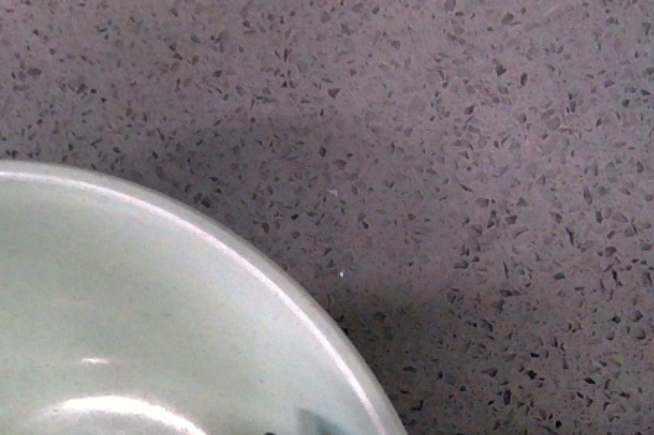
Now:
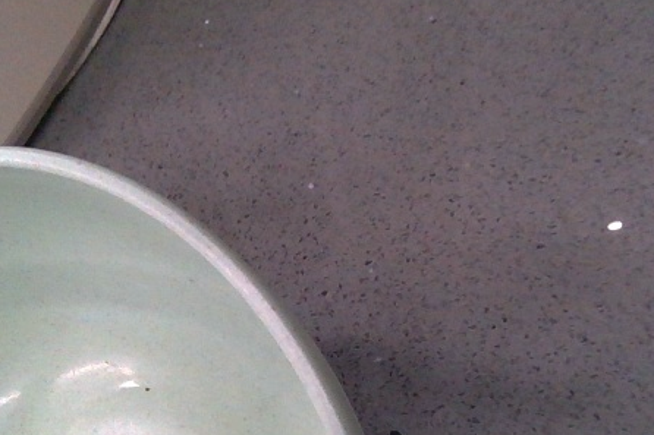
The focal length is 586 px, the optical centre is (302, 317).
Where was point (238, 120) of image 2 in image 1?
out of view
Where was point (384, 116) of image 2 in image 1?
out of view
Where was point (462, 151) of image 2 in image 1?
out of view
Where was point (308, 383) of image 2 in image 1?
moved
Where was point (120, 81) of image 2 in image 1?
out of view
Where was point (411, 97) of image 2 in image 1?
out of view
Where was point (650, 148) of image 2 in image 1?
out of view
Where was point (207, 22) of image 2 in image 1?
out of view
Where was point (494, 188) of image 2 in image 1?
out of view
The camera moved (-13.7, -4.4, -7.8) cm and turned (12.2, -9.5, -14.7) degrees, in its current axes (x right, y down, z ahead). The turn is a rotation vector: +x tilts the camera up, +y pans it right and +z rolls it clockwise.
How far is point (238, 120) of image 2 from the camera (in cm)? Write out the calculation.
In image 1: out of view, so can't triangulate
Estimated depth ≈ 31.6 cm
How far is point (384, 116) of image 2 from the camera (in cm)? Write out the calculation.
In image 1: out of view, so can't triangulate
Estimated depth ≈ 30.2 cm
